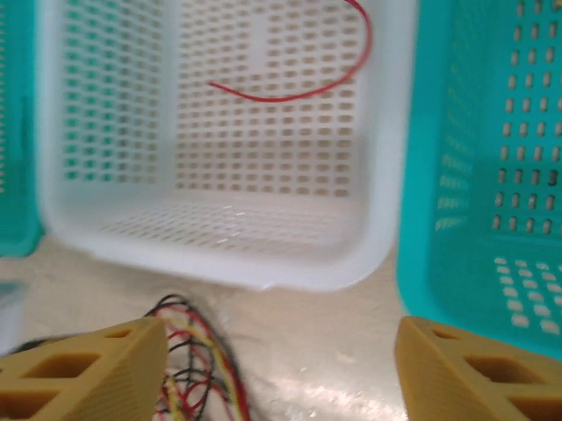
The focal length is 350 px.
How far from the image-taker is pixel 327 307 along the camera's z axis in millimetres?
281

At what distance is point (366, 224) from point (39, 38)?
0.279 metres

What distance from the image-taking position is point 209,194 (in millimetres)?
321

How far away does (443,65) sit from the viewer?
146 millimetres

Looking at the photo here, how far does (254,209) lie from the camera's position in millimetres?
292

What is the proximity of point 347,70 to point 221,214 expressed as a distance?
0.148 m

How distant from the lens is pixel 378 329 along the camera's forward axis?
0.264 metres

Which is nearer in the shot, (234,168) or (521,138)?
(521,138)

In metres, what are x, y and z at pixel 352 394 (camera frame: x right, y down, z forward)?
(0.059, 0.148, 0.274)

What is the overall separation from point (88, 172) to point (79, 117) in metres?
0.045

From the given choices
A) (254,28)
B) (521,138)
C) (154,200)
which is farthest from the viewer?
(154,200)

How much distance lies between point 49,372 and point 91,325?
392 mm

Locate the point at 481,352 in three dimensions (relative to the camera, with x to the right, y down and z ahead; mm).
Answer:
(43, 30, 72)

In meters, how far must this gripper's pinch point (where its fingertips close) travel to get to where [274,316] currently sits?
0.216

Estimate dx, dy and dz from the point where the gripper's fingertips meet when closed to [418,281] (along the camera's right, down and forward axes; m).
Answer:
(0.061, -0.001, 0.059)

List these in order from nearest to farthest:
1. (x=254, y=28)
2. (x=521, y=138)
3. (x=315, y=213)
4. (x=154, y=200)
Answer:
(x=521, y=138) < (x=315, y=213) < (x=254, y=28) < (x=154, y=200)

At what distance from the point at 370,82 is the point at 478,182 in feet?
0.337

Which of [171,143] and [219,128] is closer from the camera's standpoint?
[219,128]

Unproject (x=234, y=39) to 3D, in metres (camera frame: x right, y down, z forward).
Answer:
(-0.039, -0.149, 0.304)

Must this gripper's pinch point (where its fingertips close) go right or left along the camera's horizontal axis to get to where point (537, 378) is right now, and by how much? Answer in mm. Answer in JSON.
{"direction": "right", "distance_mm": 47}

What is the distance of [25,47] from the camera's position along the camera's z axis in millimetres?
437

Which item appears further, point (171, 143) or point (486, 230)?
point (171, 143)

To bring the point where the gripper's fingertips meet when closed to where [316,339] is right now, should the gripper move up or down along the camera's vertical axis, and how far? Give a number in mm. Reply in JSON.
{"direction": "down", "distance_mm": 75}

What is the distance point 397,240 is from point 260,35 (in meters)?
0.223

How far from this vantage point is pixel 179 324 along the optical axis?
1.137 ft

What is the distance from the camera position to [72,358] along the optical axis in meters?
0.073

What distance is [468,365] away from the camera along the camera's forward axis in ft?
0.226
